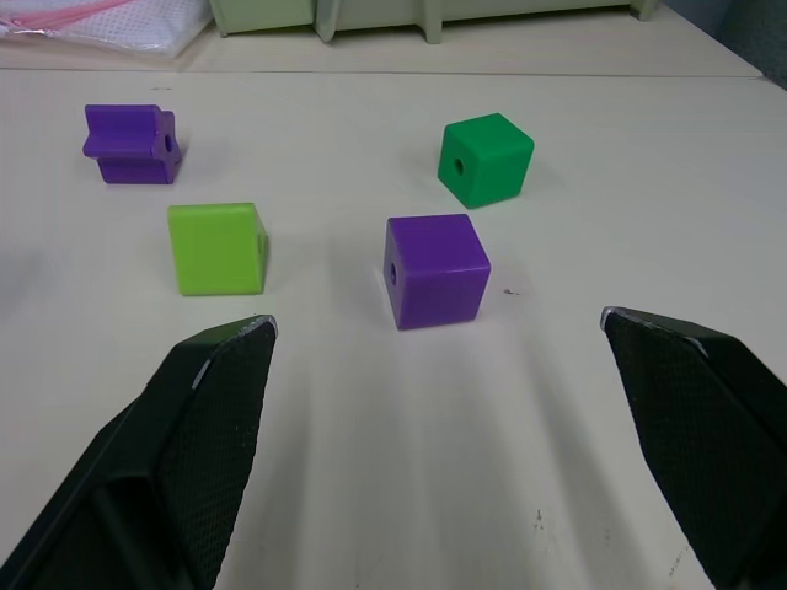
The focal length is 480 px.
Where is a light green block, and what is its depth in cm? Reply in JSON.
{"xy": [219, 240], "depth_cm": 16.6}
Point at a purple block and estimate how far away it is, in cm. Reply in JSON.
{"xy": [132, 141], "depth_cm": 20.0}
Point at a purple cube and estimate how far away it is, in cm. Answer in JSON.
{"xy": [435, 271], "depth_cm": 15.3}
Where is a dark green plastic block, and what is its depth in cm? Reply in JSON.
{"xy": [485, 156], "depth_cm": 20.4}
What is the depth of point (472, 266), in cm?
15.5
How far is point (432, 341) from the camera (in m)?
0.173
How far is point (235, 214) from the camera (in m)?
0.164
